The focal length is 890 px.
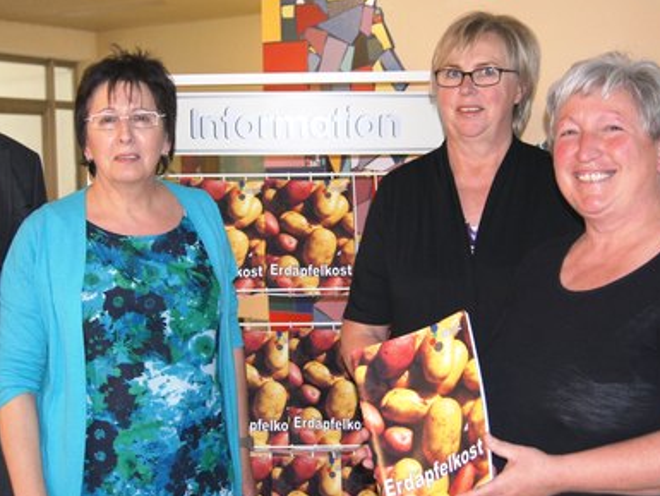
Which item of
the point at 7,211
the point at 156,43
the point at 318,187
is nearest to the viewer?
the point at 7,211

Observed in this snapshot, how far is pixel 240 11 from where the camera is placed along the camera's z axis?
38.3ft

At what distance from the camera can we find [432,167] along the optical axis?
2.03 meters

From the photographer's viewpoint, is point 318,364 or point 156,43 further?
point 156,43

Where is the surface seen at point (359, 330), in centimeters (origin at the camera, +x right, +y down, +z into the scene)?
(7, 19, 205)

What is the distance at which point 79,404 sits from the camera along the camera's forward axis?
67.2 inches

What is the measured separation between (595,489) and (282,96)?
1.64 m

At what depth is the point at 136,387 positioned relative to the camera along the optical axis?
5.72 ft

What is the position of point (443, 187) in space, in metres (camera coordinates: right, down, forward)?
(0.25, -0.13, 1.98)

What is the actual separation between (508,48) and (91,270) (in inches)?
39.5

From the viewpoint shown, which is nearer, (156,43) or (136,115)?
(136,115)

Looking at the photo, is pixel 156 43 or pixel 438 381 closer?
pixel 438 381

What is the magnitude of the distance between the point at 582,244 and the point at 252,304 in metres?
4.43

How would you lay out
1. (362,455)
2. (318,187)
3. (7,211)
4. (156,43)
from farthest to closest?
(156,43) > (318,187) > (7,211) > (362,455)

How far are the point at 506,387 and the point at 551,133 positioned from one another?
452 millimetres

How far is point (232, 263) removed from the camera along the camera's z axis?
6.59ft

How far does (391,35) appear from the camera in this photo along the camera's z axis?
3391 mm

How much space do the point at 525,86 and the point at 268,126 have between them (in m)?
0.90

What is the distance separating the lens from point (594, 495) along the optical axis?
4.51ft

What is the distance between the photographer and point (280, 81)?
2.73 metres

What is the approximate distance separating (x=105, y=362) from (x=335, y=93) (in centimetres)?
121

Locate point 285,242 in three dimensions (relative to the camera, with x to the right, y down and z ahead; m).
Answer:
(-0.13, -0.02, 2.67)

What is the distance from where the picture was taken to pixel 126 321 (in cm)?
175
